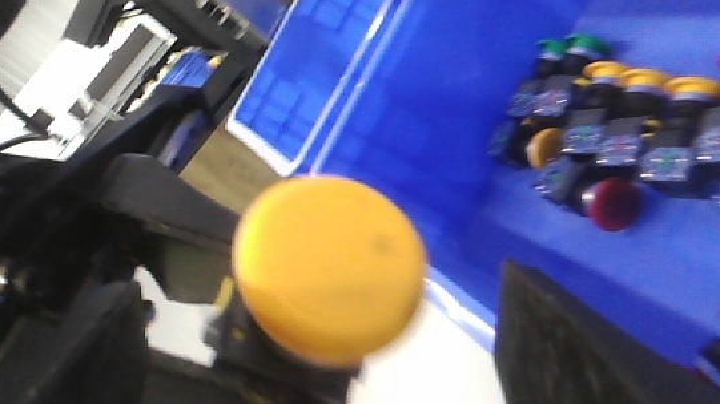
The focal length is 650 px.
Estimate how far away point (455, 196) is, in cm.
61.0
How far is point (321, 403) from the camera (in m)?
0.152
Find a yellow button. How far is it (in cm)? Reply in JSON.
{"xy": [330, 261], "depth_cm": 12.4}
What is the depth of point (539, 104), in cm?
56.3
